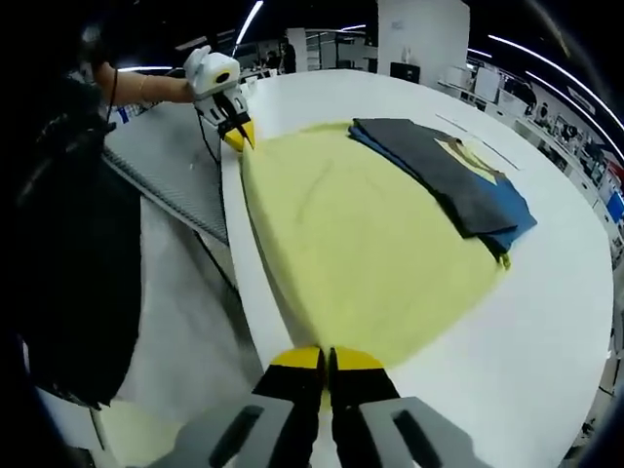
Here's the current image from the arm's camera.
1. Based on this photo, what's the distance between point (343, 115) and point (293, 364)? Use centimetres. A rough figure will do.
46 centimetres.
2. Is the distance from the camera to point (454, 400) greater than the distance to point (410, 198)?
No.
3. I want to know how far point (293, 364) is from the camera. Use centimetres. A rough figure will do.
9 centimetres.
4. What's farther from the viewpoint: point (325, 254) or point (299, 342)?
Point (325, 254).
5. Check which of point (441, 135) and point (343, 115) is farther from the camera.
Point (343, 115).
